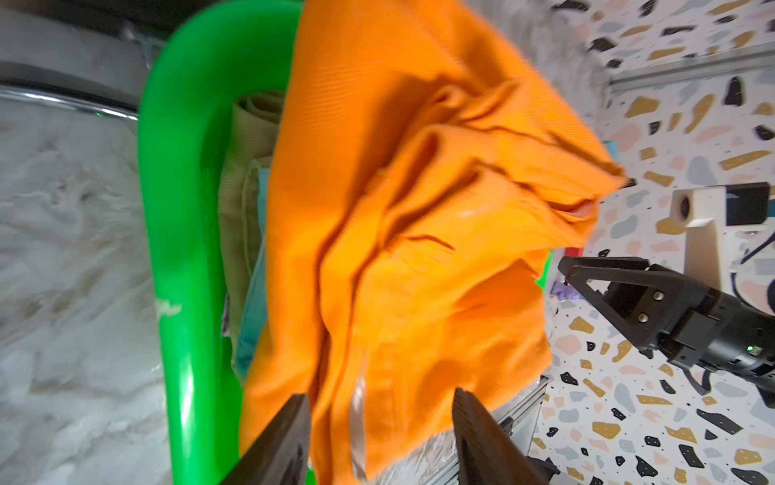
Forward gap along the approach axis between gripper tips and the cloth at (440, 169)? 5.0 centimeters
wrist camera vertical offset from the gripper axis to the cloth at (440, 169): up by 6.5 centimeters
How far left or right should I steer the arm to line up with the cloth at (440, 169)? right by 2.3 centimeters
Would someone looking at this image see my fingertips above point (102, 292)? no
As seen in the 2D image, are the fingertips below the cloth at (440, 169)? yes
